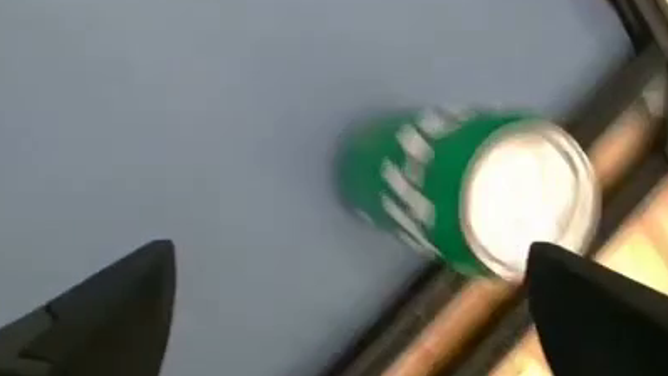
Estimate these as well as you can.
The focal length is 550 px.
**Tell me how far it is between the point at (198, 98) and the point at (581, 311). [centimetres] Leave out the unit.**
17.0

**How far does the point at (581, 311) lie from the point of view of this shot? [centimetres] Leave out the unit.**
9.0

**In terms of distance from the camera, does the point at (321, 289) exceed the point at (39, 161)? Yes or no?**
yes

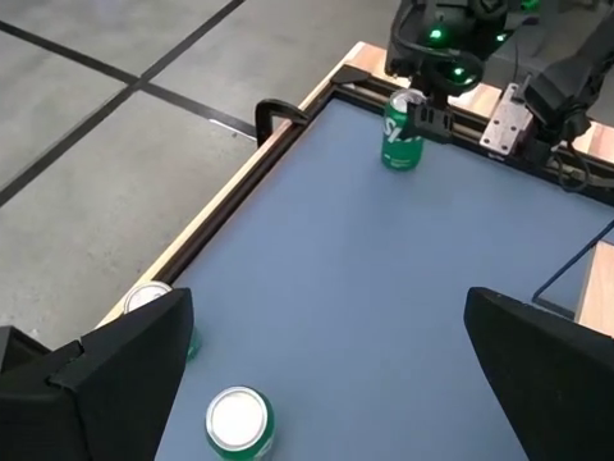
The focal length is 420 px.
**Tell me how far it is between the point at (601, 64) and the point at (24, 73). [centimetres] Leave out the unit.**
255.0

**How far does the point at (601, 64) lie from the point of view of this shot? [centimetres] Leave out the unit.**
56.7

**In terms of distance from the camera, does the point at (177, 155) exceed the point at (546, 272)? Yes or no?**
yes

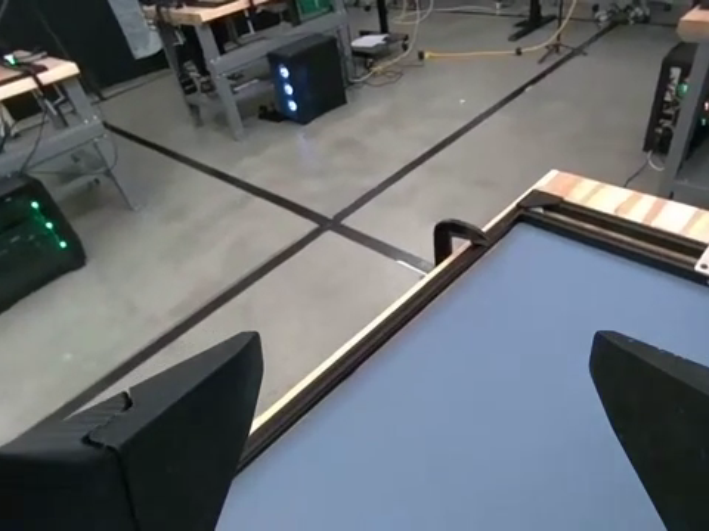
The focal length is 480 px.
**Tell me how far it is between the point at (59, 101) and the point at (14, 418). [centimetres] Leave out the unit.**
161.9

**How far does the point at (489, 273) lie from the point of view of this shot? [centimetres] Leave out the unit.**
73.6

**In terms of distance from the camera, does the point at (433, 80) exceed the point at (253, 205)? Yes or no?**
yes

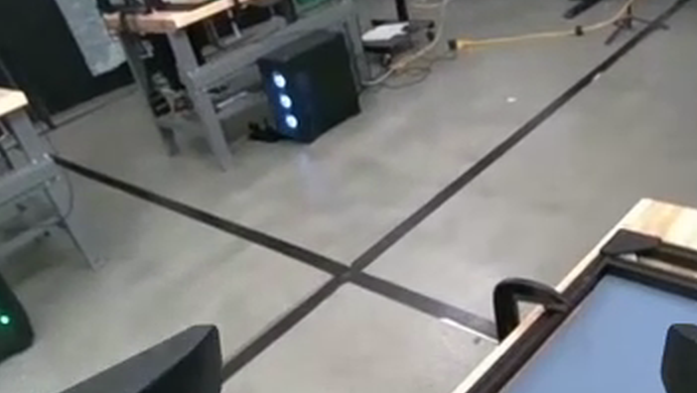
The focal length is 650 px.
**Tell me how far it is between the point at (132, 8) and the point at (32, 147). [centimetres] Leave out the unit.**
107.9

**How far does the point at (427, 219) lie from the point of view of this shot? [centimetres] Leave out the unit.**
266.4

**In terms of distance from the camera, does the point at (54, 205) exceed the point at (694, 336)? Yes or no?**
yes

